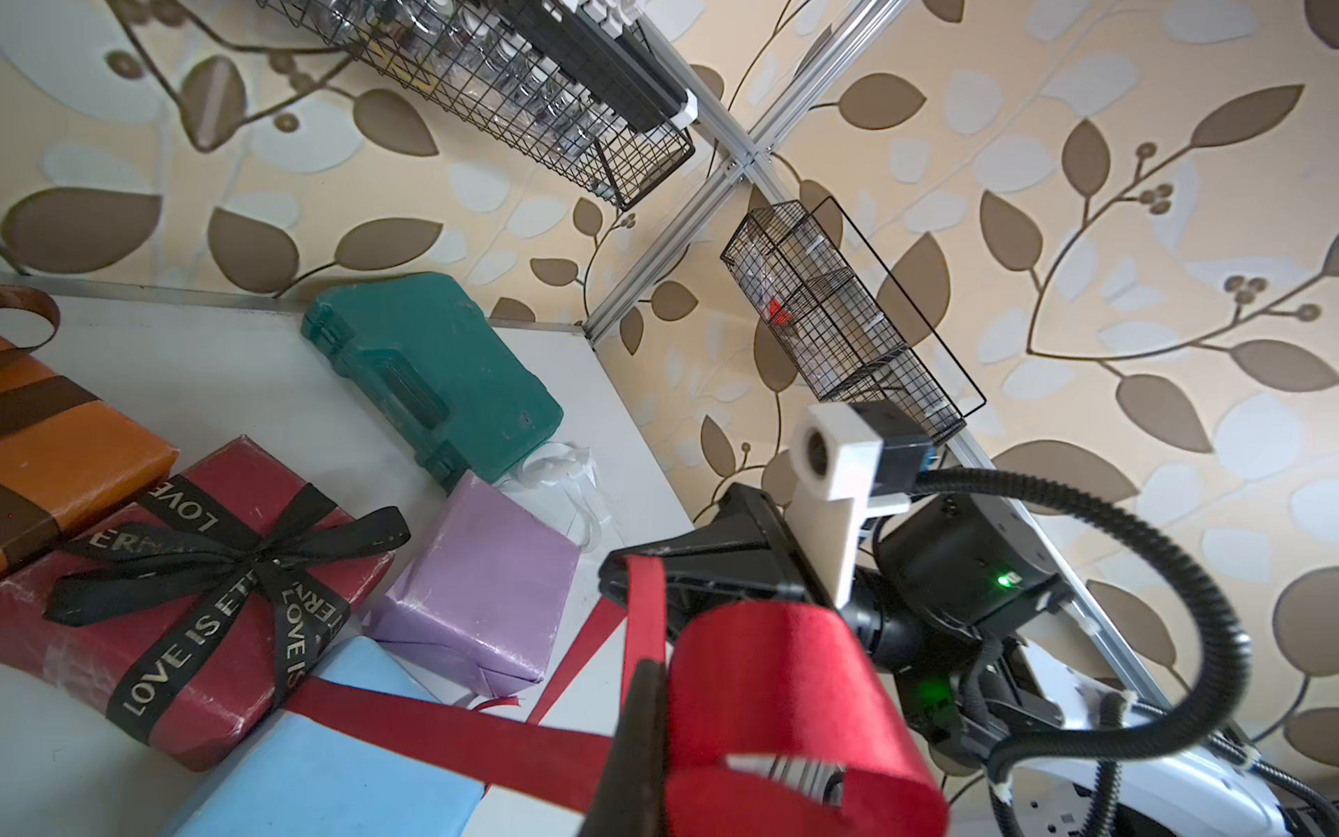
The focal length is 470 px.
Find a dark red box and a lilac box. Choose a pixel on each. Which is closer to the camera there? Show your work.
Dark red box: pixel (239, 669), depth ≈ 26.6 cm
Lilac box: pixel (467, 614), depth ≈ 37.3 cm
Depths: 26.6 < 37.3
Closer: dark red box
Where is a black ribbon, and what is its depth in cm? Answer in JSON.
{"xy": [206, 556], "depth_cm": 27.4}
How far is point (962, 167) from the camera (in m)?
0.634
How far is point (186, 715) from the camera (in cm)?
24.9
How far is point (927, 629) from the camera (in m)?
0.268
